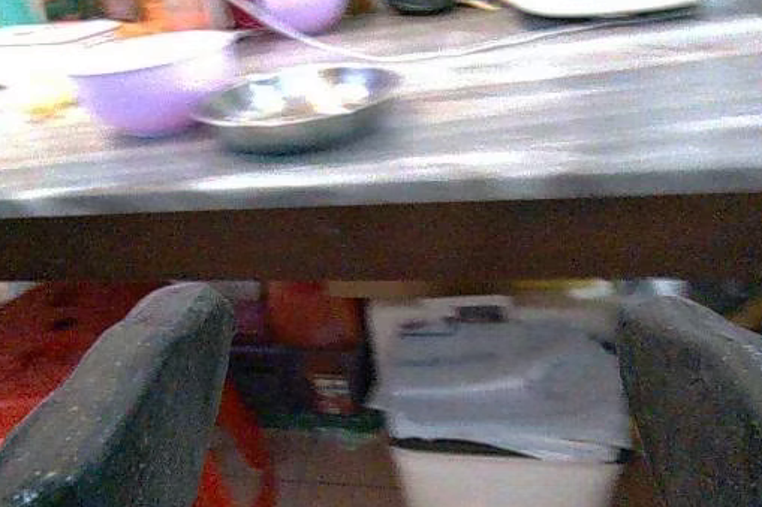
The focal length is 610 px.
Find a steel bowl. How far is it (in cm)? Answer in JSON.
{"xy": [303, 123], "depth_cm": 39.5}
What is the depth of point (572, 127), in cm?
40.2
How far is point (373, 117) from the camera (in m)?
0.419
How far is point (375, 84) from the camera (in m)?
0.481
